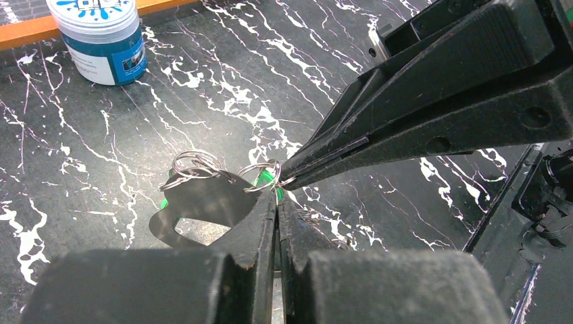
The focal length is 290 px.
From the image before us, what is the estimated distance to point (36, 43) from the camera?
0.928 feet

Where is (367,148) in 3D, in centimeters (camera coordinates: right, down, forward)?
(3.9, -0.7, 13.4)

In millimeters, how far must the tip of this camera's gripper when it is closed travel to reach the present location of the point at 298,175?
17

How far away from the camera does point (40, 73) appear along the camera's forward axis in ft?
0.88

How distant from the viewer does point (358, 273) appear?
0.104ft

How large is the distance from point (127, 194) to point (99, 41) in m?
0.13

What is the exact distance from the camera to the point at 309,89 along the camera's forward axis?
0.35 meters

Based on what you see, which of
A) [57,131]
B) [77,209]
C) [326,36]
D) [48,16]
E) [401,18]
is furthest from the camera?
[401,18]

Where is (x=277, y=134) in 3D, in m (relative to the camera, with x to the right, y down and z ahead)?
(-0.004, -0.031, 0.305)

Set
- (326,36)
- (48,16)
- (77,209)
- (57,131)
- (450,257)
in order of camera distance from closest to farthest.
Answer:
(450,257) → (77,209) → (57,131) → (48,16) → (326,36)

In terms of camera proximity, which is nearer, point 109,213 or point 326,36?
point 109,213

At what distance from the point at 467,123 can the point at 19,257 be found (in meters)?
0.28

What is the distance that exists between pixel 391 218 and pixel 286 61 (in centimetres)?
22.0

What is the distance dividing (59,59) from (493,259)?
1.594 ft

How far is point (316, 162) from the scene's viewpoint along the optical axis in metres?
0.15

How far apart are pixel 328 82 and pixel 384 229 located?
0.613 ft

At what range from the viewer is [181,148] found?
270 mm

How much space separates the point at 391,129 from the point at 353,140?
17 mm

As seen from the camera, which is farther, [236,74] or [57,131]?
[236,74]

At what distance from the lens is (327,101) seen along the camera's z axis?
1.136 feet

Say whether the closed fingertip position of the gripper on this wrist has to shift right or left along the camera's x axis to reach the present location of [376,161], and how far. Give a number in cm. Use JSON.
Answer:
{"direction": "right", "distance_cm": 4.7}

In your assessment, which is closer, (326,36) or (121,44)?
(121,44)

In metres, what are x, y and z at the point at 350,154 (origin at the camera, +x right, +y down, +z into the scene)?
(0.033, -0.005, 0.140)

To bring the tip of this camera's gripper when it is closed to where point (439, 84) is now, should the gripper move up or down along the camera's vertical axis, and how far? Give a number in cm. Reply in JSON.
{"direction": "up", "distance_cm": 4.8}

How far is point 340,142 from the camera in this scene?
0.450 ft

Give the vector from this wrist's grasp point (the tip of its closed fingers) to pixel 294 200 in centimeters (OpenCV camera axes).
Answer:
(1.5, 1.6, 12.5)

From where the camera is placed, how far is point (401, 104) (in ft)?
0.39
